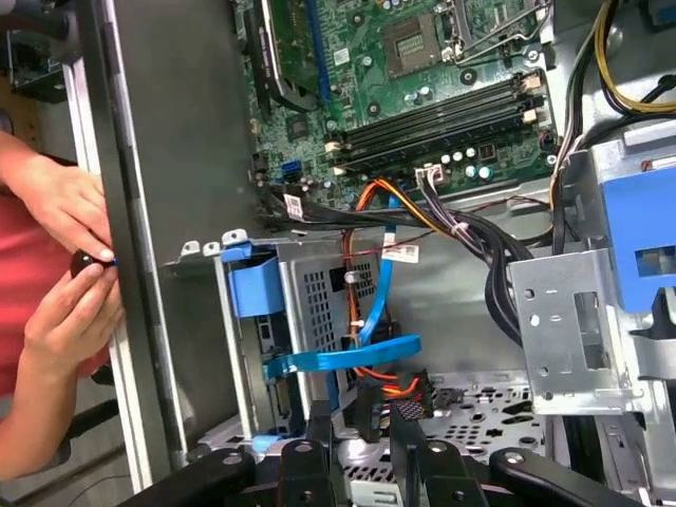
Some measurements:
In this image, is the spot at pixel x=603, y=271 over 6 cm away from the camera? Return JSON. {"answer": true}
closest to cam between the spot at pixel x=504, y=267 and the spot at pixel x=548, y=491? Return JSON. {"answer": "spot at pixel x=548, y=491"}
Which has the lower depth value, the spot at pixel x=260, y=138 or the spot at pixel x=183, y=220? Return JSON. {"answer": "spot at pixel x=183, y=220"}
